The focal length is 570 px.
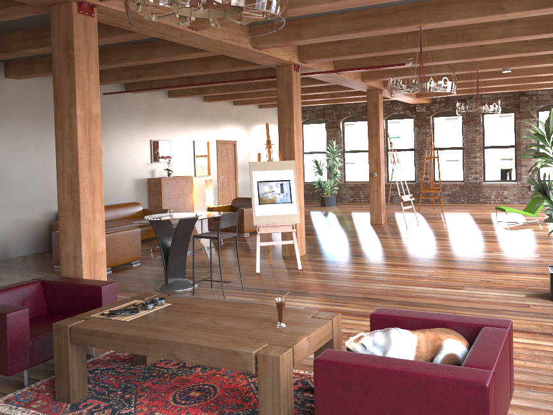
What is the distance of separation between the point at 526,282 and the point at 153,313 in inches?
191

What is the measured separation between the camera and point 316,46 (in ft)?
28.6

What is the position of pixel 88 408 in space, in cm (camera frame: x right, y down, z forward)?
(-123, 131, 391)

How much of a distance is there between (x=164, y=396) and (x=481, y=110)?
321 inches

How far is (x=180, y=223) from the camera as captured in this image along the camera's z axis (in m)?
7.13

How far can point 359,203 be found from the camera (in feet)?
60.3

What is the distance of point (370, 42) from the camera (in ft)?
27.3

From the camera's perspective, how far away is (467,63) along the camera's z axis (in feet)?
34.3

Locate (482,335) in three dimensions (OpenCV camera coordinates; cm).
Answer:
(116, 72, 323)

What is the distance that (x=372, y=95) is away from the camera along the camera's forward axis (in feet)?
42.3

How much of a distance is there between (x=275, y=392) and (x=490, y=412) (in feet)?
3.74

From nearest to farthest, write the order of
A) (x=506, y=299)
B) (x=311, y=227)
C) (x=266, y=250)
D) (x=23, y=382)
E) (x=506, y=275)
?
1. (x=23, y=382)
2. (x=506, y=299)
3. (x=506, y=275)
4. (x=266, y=250)
5. (x=311, y=227)

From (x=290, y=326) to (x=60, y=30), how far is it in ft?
11.4

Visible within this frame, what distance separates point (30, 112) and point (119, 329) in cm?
787

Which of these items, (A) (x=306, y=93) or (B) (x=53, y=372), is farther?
(A) (x=306, y=93)

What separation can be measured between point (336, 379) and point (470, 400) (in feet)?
2.14

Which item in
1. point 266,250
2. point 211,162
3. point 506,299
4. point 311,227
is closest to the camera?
point 506,299

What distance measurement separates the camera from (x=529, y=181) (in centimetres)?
622

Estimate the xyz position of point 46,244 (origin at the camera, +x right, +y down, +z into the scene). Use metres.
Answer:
(-4.26, 0.67, 10.85)

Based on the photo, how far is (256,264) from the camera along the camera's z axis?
817cm

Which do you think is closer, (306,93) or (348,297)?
(348,297)

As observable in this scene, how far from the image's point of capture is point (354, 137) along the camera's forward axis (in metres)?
18.5

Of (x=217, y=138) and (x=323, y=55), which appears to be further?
(x=217, y=138)
